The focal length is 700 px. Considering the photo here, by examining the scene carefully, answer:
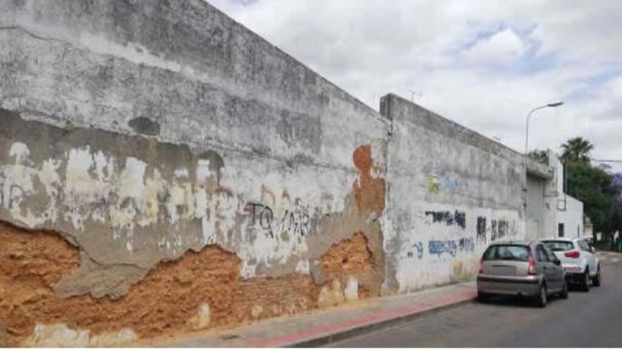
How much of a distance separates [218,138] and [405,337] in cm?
451

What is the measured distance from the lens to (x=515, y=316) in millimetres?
14727

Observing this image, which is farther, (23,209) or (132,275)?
(132,275)

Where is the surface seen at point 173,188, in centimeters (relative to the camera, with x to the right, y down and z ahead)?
(-197, 20, 1005)

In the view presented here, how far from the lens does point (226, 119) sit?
11094mm

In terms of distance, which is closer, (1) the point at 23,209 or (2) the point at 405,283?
(1) the point at 23,209

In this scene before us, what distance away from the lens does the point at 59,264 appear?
329 inches

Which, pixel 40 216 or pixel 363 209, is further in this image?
pixel 363 209

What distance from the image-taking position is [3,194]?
25.5ft

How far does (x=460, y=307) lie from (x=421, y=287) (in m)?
2.06

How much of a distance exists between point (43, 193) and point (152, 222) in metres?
1.81

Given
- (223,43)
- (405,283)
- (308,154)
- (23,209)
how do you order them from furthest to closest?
(405,283)
(308,154)
(223,43)
(23,209)

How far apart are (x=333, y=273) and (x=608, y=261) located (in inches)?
1547

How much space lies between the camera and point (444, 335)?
12.0 metres

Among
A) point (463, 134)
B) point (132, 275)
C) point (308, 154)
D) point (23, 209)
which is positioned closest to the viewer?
point (23, 209)

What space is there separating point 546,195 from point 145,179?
30841mm

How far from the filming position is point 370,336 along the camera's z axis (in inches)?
458

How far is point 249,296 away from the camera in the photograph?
459 inches

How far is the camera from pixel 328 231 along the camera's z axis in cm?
1394

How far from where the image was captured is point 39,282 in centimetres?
816

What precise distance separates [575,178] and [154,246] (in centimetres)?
6274

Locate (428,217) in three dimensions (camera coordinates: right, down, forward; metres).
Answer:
(3.15, 1.14, 18.81)

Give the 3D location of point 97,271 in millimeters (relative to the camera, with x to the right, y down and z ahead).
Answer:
(-2686, 1206, 8836)
